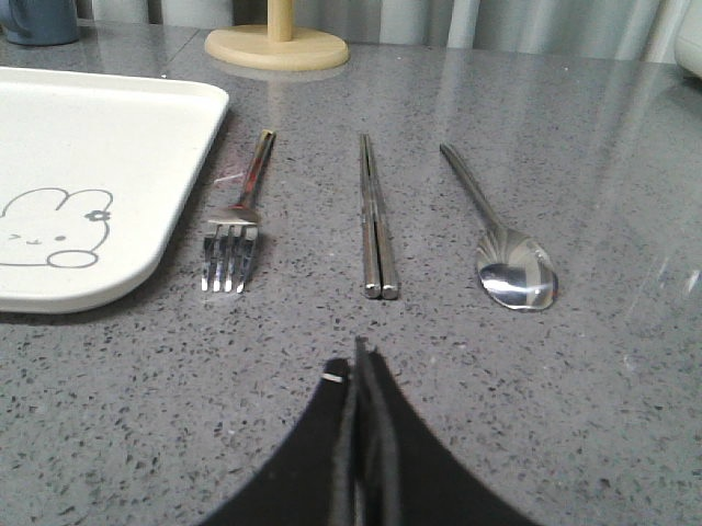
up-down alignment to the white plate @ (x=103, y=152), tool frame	1.1 centimetres up
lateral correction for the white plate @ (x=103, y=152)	15.2 centimetres to the left
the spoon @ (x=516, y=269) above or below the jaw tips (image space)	above
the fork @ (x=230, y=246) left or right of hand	left
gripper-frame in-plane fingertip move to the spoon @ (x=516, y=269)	7.7 centimetres to the right, 2.8 centimetres down
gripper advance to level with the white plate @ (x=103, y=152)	22.9 centimetres
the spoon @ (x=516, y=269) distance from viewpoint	25.9 centimetres
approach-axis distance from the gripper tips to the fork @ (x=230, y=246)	12.7 centimetres
